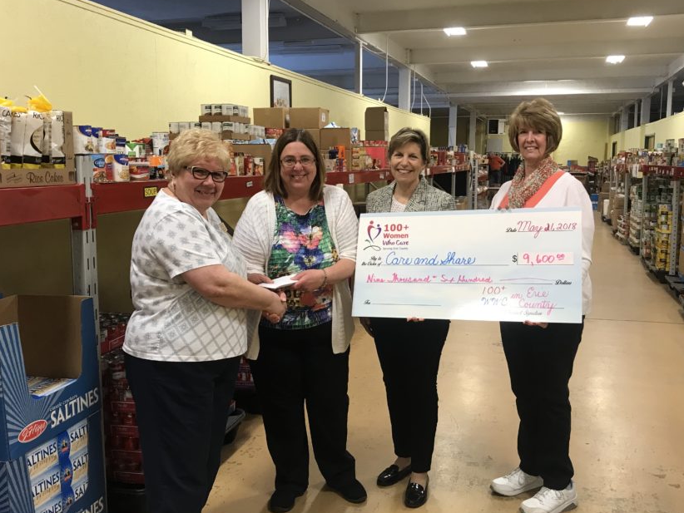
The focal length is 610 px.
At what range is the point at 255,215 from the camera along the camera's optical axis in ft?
7.62

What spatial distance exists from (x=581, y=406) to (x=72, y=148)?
315 cm

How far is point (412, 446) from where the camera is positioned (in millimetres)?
2681

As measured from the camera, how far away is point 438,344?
251 centimetres

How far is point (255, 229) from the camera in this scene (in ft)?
7.57

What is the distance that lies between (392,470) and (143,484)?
109 cm

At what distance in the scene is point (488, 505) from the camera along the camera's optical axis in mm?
2654

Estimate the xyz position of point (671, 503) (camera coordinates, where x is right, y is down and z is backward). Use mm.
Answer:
(1446, 1086, -2651)

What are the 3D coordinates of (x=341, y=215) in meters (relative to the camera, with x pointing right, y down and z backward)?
(0.00, -0.16, -2.42)

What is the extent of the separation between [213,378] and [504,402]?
2349mm

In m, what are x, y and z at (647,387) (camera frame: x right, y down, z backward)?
(2.05, 0.87, -4.05)

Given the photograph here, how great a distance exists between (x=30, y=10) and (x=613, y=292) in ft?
21.0

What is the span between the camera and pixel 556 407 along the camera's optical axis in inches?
94.8

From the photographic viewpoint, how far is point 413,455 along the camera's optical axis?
2.67 m

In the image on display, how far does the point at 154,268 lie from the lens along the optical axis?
6.23ft

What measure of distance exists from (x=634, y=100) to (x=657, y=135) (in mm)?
4760

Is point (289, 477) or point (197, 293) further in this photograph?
point (289, 477)

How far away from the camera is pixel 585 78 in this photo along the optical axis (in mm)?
14044

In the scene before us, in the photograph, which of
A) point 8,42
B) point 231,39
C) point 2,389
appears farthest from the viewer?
point 231,39

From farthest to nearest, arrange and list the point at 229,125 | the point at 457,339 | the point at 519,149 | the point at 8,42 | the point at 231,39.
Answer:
the point at 231,39 > the point at 457,339 > the point at 229,125 > the point at 8,42 > the point at 519,149

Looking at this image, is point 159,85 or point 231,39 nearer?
point 159,85

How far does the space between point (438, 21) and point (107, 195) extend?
22.1 feet

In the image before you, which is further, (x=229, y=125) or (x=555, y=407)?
(x=229, y=125)
